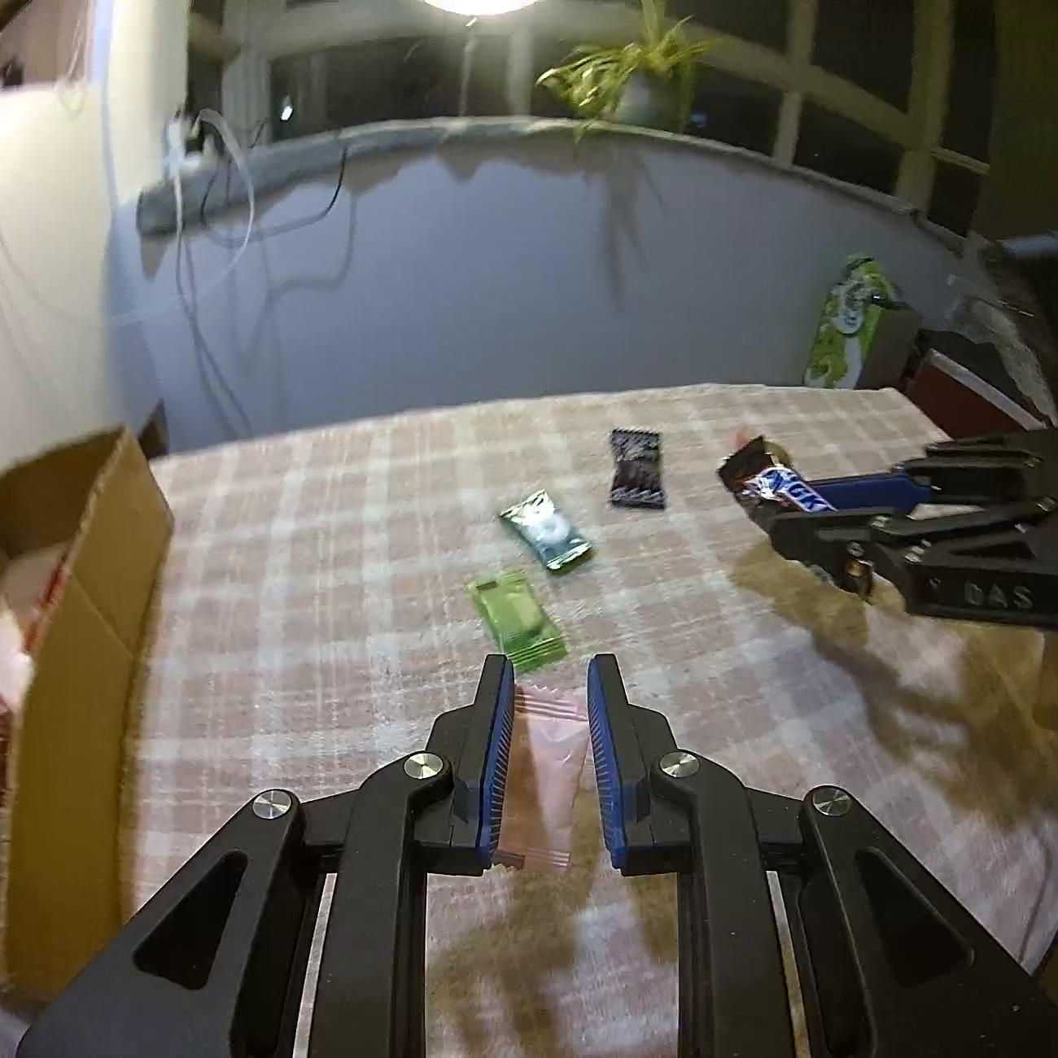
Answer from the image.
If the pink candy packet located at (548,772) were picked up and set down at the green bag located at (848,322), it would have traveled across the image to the right.
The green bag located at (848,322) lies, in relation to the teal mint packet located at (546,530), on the right side of it in the image.
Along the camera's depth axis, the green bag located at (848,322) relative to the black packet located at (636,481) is farther.
